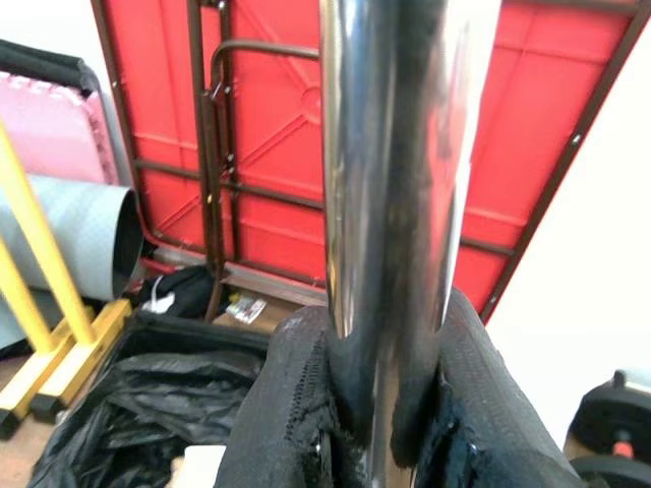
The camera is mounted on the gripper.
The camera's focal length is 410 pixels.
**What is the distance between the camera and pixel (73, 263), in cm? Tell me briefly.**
Measured from the camera, pixel (73, 263) is 87.0 centimetres away.

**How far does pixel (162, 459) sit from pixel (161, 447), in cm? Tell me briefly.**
The estimated distance from pixel (162, 459) to pixel (161, 447) is 3.5 centimetres.

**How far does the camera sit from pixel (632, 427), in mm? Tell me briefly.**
From where the picture was taken, pixel (632, 427) is about 829 millimetres away.

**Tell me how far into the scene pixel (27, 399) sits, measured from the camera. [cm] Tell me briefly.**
Measured from the camera, pixel (27, 399) is 88.5 centimetres away.

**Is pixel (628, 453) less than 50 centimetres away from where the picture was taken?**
nope

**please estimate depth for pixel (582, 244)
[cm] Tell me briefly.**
Measured from the camera, pixel (582, 244) is 81.7 centimetres away.

